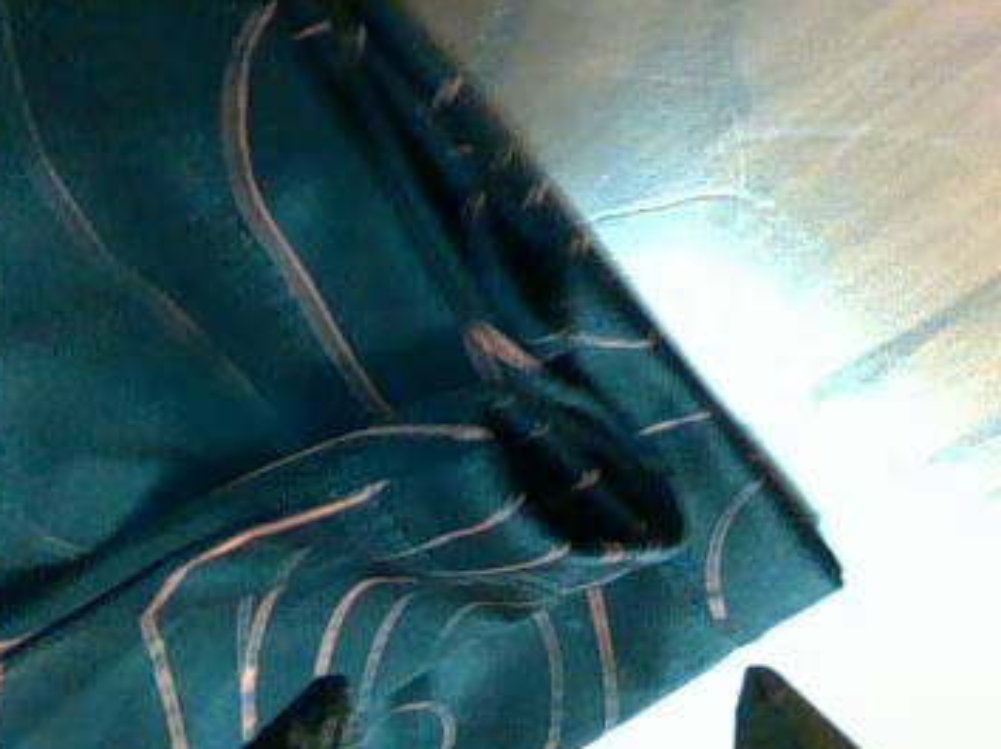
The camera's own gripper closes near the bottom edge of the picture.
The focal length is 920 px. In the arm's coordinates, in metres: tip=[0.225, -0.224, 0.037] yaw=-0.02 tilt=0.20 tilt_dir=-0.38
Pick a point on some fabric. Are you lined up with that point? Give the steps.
Fabric: pixel (182, 411)
Going straight down, the gripper lands at: (480, 487)
Error right in the image ≈ -0.040 m
Error up in the image ≈ 0.016 m
Image right, in the arm's axes = (cos(yaw), sin(yaw)) = (cos(-0.02), sin(-0.02)) = (1.000, -0.020)
Image up, in the arm's axes = (-sin(yaw), cos(yaw)) = (0.020, 1.000)
Move = error right × image right + error up × image up = -0.040 × (1.000, -0.020) + 0.016 × (0.020, 1.000) = (-0.040, 0.017) m
Goal = tip + move = (0.225, -0.224) + (-0.040, 0.017) = (0.185, -0.207) m
Distance to move = √((-0.040)² + 0.017²) = 0.043 m
Lined up (within 0.02 m)? 0.043 ≥ 0.02, so no
